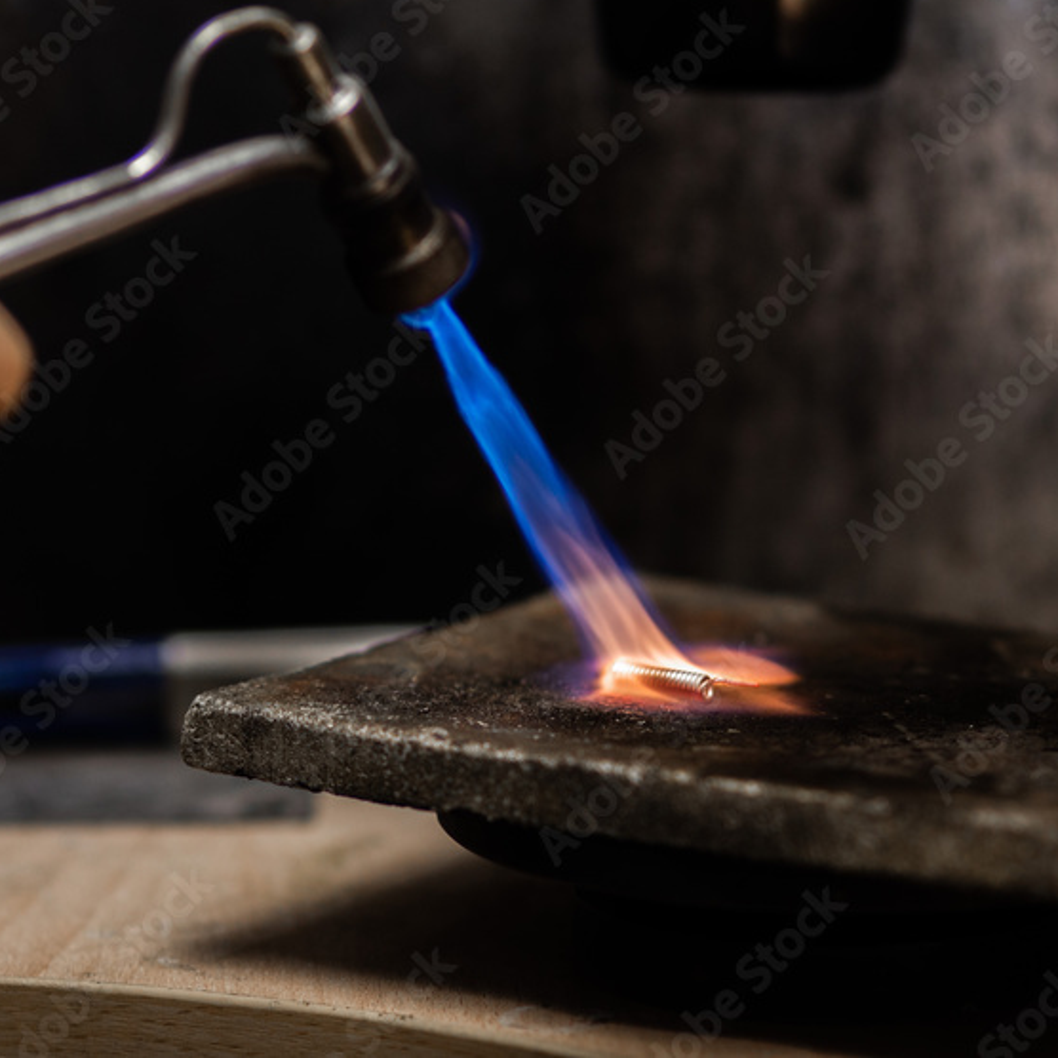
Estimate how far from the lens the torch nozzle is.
It's roughly 0.657 m from the lens.

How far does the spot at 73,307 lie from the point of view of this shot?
0.885 m, roughly.

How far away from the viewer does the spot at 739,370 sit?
Maybe 0.904 m.

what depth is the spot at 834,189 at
That's 0.899 m.

